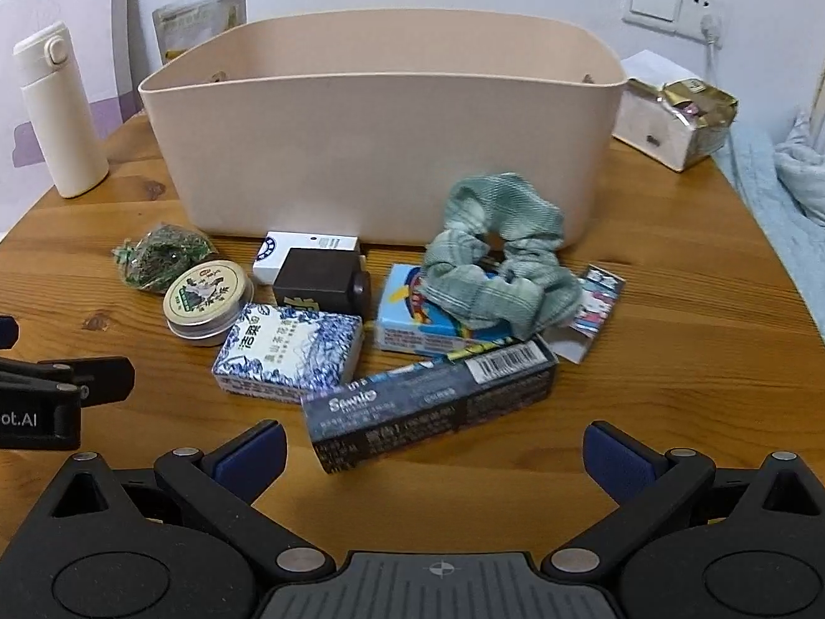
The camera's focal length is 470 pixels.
Prompt: What sign is the round tin at (205, 296)'s horizontal offset from centre if leftward counts as positive, negative or positive?
Response: Positive

Prompt: To grab the foil-topped packet at (676, 122) from the side while staying clear of the green scrunchie, approach from its left or right side, camera's view?
Response: Right

Prompt: Would a student be correct in claiming the camera is closer to the foil-topped packet at (676, 122) than to the blue pack?
Response: No

